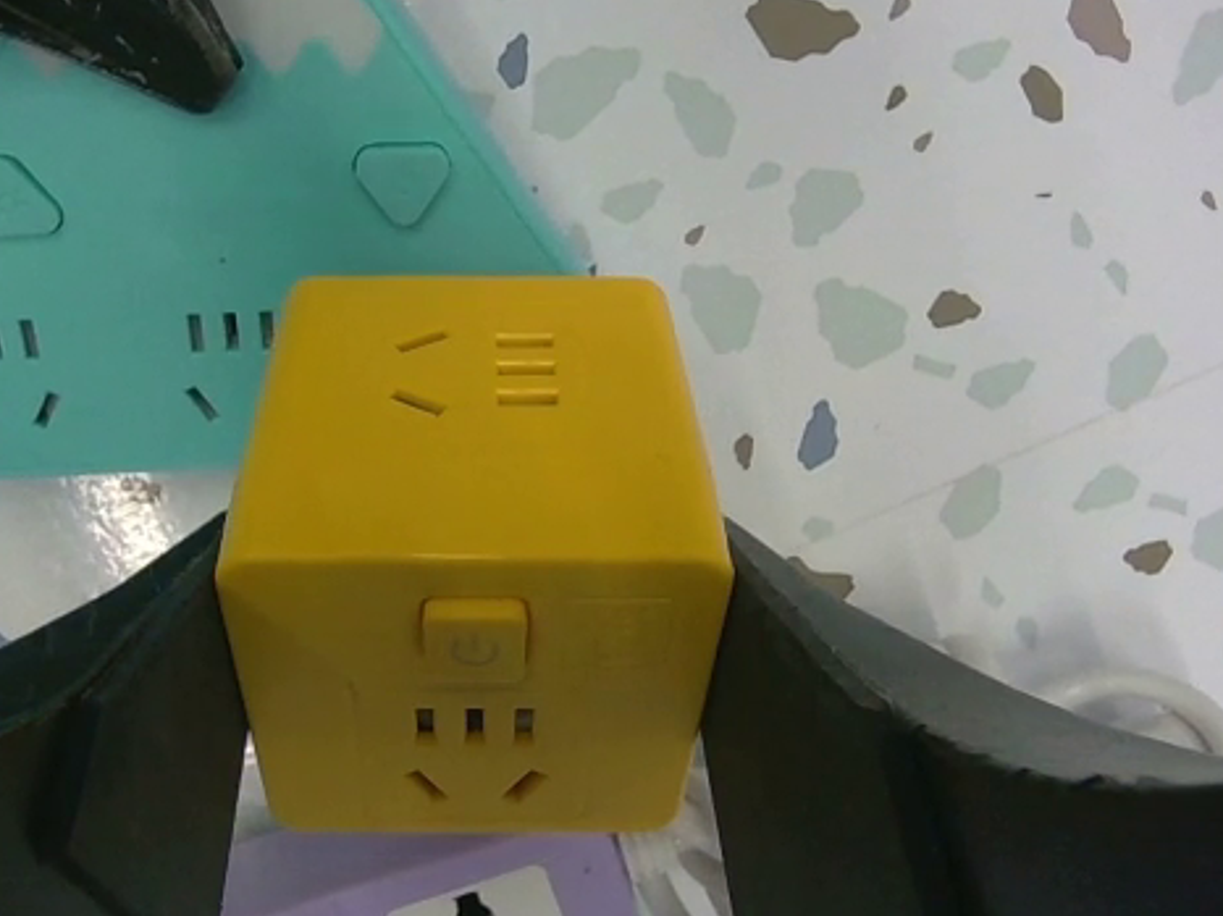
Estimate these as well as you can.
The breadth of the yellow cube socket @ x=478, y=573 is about 0.055 m.
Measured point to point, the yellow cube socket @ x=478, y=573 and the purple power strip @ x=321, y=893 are 0.123 m apart.
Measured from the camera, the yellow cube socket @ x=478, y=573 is 0.113 m away.
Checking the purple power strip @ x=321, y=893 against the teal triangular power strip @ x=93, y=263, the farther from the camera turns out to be the purple power strip.
